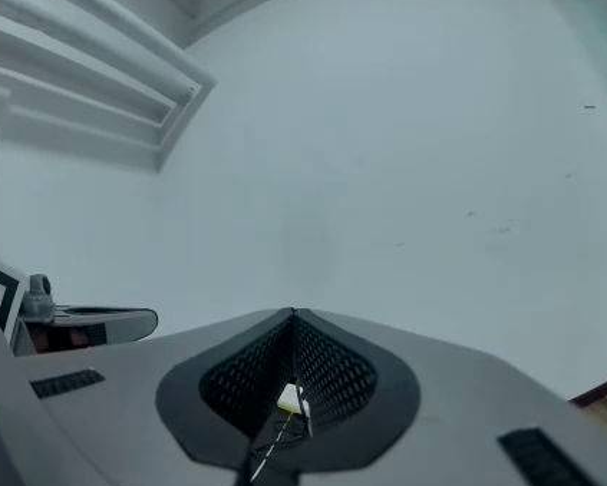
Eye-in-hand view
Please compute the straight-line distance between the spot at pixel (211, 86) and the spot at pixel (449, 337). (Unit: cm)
roughly 160.8 cm
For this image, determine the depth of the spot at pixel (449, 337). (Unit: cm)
roughly 69.2 cm
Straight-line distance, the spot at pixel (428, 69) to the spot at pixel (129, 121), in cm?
roughly 153.3 cm
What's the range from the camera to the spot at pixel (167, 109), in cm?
roughly 101.0 cm
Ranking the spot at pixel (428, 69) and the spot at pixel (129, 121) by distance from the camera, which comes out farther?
the spot at pixel (129, 121)
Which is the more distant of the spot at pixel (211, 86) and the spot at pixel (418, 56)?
the spot at pixel (211, 86)
